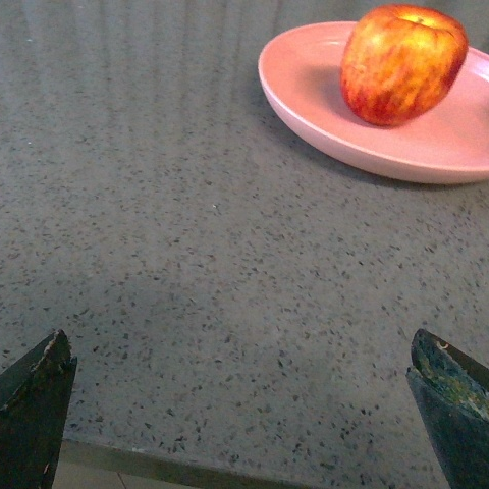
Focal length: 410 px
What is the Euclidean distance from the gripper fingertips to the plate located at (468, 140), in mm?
259 mm
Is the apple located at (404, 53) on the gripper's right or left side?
right
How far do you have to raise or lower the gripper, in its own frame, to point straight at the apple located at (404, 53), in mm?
up: 52 mm
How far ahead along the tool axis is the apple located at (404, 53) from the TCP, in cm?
17.5 cm
